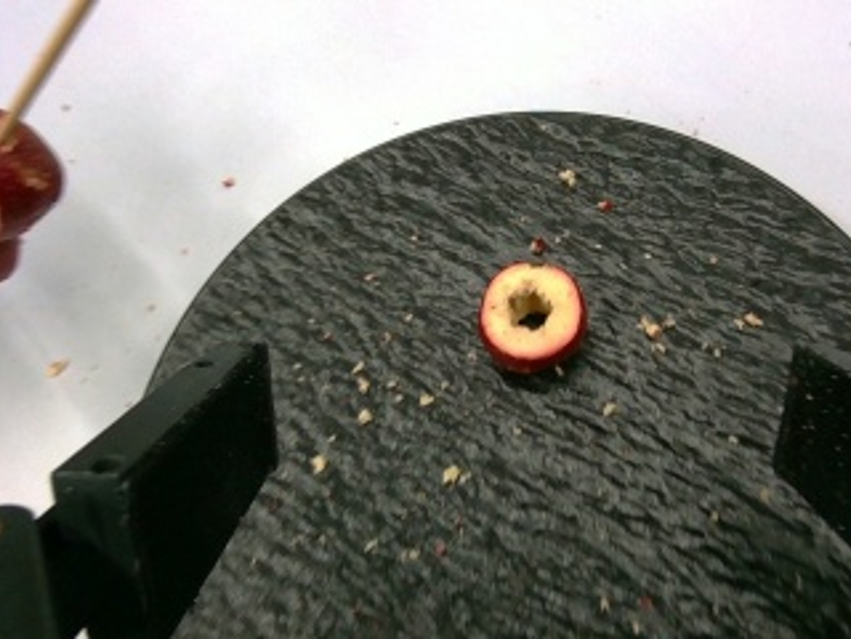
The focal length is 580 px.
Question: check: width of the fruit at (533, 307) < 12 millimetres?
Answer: No.

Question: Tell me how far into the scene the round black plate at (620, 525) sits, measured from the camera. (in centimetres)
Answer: Roughly 14.4 centimetres from the viewpoint.

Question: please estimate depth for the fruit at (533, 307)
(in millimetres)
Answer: 156 millimetres from the camera.

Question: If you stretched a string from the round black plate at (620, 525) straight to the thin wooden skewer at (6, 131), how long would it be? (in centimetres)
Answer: Looks like 17.0 centimetres.

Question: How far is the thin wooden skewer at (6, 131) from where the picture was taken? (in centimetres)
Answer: Roughly 12.8 centimetres from the viewpoint.

